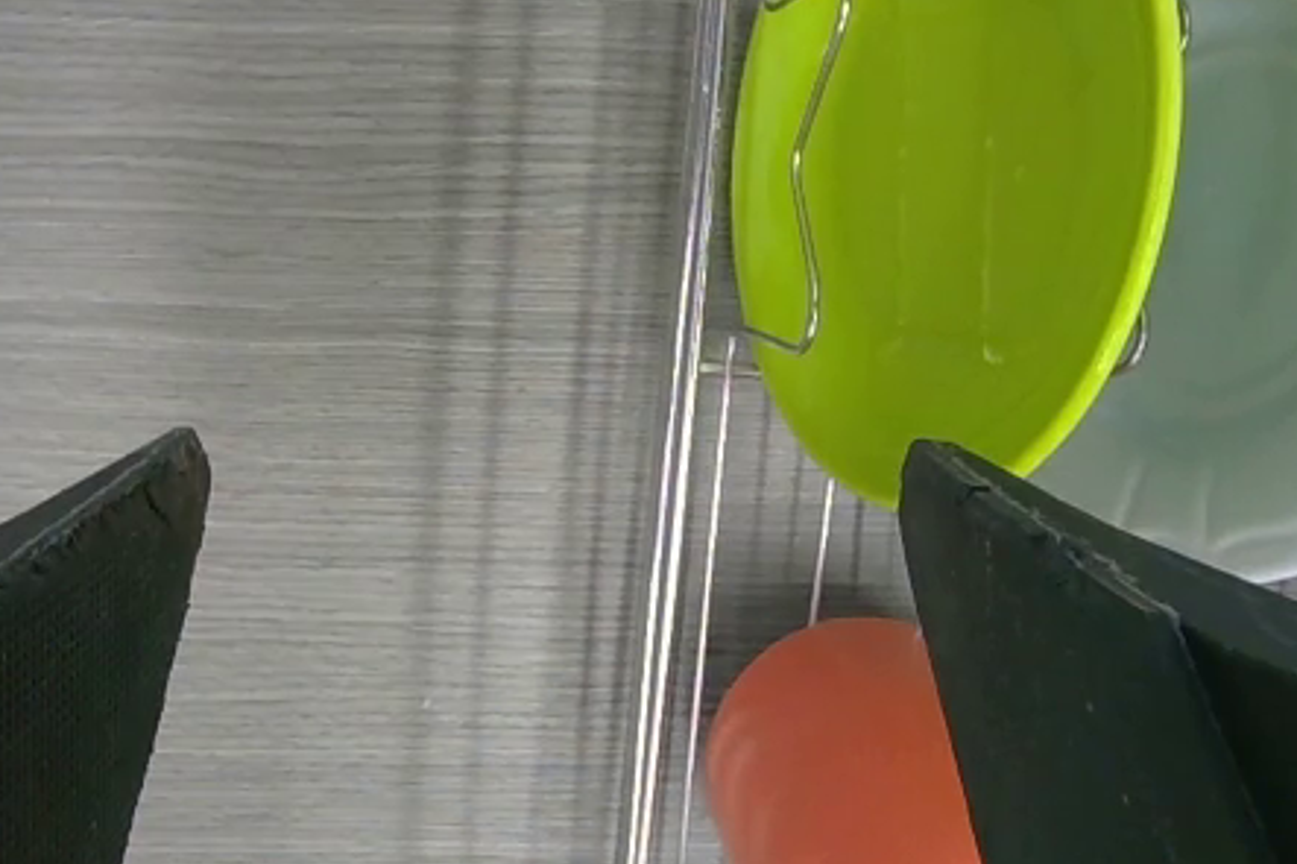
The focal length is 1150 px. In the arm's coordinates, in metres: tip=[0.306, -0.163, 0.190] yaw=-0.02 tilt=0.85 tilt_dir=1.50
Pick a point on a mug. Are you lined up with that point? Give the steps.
Mug: at (838, 812)
Going straight down, the gripper lands at: (536, 366)
Offset right in the picture ~ 0.061 m
Offset up in the picture ~ -0.090 m
Picture right, in the arm's axes = (cos(yaw), sin(yaw)) = (cos(-0.02), sin(-0.02)) = (1.000, -0.020)
Picture up, in the arm's axes = (-sin(yaw), cos(yaw)) = (0.020, 1.000)
Move = offset right * picture right + offset up * picture up = 0.061 * (1.000, -0.020) + (-0.090) * (0.020, 1.000) = (0.059, -0.091) m
Goal = tip + move = (0.306, -0.163) + (0.059, -0.091) = (0.365, -0.254) m
Length of the move = sqrt(0.059**2 + (-0.091)**2) = 0.108 m
Lined up (within 0.02 m)? 0.108 >= 0.02, so no
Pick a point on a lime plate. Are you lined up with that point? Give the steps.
Lime plate: at (970, 168)
Going straight down, the gripper lands at: (536, 366)
Offset right in the picture ~ 0.083 m
Offset up in the picture ~ 0.046 m
Picture right, in the arm's axes = (cos(yaw), sin(yaw)) = (cos(-0.02), sin(-0.02)) = (1.000, -0.020)
Picture up, in the arm's axes = (-sin(yaw), cos(yaw)) = (0.020, 1.000)
Move = offset right * picture right + offset up * picture up = 0.083 * (1.000, -0.020) + 0.046 * (0.020, 1.000) = (0.084, 0.044) m
Goal = tip + move = (0.306, -0.163) + (0.084, 0.044) = (0.390, -0.119) m
Length of the move = sqrt(0.084**2 + 0.044**2) = 0.095 m
Lined up (within 0.02 m)? 0.095 >= 0.02, so no
